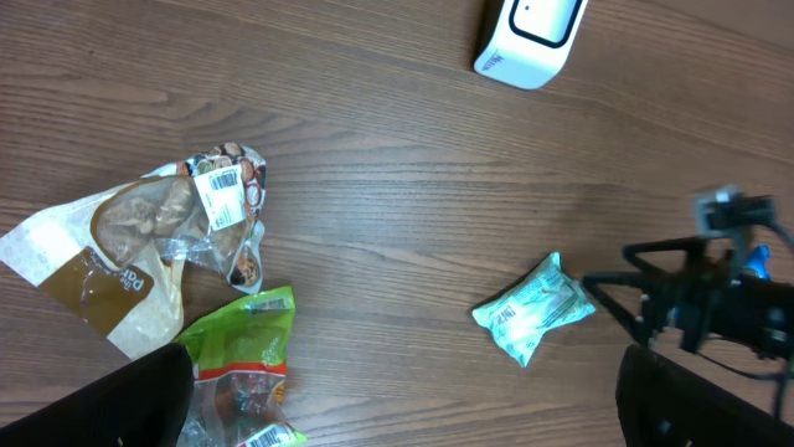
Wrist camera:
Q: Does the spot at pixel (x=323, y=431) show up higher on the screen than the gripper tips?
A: no
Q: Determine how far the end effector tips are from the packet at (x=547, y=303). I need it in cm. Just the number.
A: 41.9
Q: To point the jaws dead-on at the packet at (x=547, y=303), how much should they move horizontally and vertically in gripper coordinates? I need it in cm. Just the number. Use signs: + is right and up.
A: 17.4, -21.8
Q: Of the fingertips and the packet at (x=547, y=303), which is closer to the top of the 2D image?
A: the packet at (x=547, y=303)
